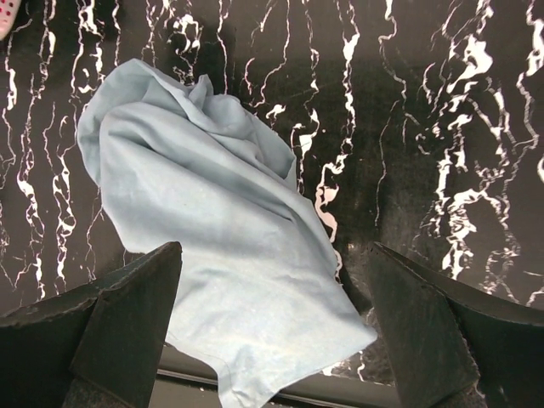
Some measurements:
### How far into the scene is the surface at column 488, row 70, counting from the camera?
I'd estimate 32.7 centimetres.

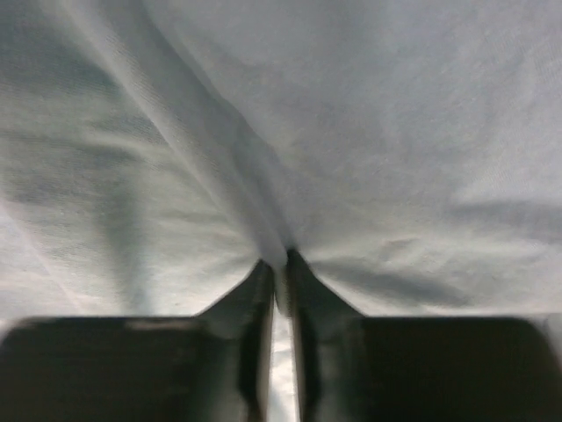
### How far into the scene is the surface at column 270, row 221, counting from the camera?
I'd estimate 14.2 centimetres.

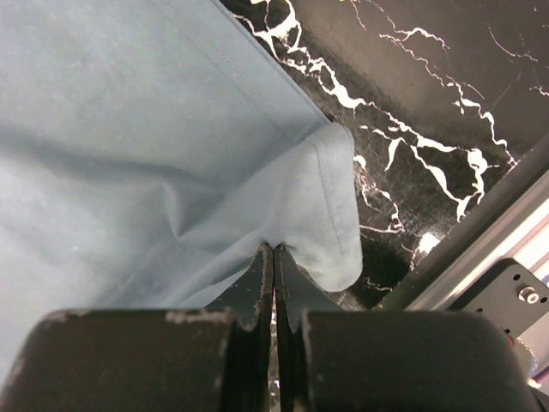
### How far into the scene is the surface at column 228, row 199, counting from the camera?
I'd estimate 22.7 centimetres.

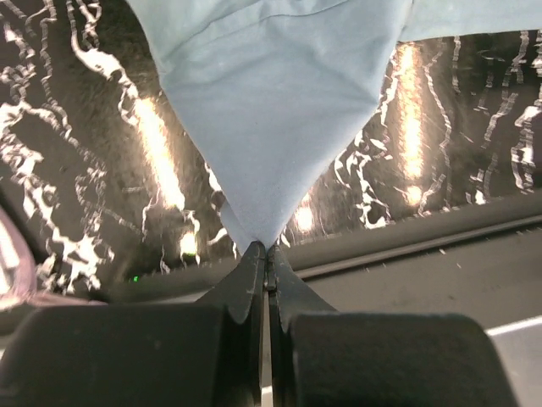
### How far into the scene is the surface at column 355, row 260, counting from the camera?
I'd estimate 32.3 centimetres.

